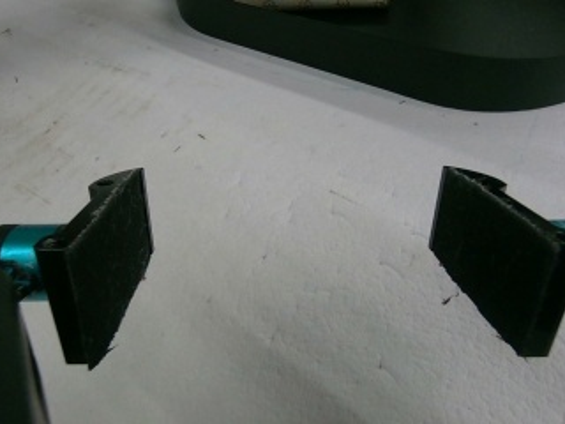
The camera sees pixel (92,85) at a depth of 0.237 meters.
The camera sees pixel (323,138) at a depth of 0.191 meters.
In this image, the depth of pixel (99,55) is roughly 0.257 meters.
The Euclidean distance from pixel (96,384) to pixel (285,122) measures 0.144 meters.
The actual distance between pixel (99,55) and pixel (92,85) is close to 0.034 meters.
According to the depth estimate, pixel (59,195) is 0.185 meters from the camera.
